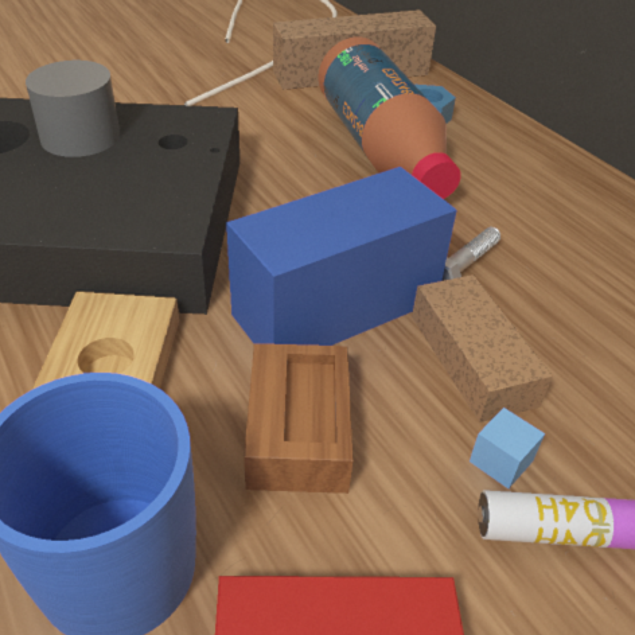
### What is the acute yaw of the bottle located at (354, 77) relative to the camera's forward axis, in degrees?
approximately 20°

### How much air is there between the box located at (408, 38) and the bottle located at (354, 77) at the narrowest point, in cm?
approximately 4 centimeters

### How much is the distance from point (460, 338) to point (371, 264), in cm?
approximately 6 centimeters

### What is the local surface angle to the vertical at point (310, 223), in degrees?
approximately 90°

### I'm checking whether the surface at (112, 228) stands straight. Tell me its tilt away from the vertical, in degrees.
approximately 90°

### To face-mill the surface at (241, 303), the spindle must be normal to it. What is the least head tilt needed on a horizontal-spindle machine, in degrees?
approximately 0°

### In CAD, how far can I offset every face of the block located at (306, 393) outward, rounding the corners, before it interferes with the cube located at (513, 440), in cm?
approximately 6 centimeters

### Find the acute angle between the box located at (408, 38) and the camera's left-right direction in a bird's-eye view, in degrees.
approximately 15°

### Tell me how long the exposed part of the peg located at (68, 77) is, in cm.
approximately 4 centimeters

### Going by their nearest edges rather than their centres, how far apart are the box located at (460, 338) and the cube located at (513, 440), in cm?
approximately 1 centimeter

